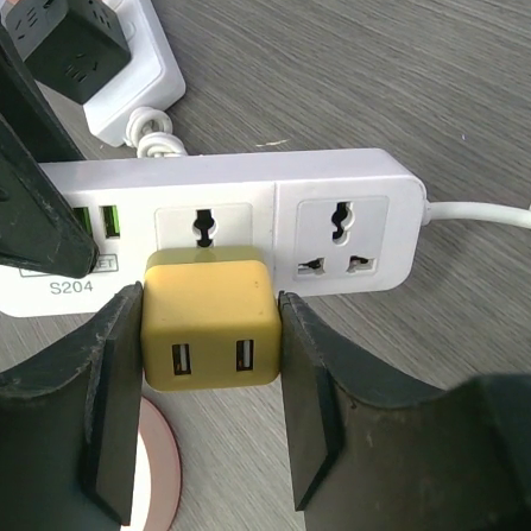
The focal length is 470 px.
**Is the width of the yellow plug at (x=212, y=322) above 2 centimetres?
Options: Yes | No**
Yes

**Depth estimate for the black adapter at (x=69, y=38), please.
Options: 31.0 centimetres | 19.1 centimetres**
31.0 centimetres

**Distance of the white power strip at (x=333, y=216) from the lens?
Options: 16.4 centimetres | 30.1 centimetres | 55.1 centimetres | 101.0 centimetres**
16.4 centimetres

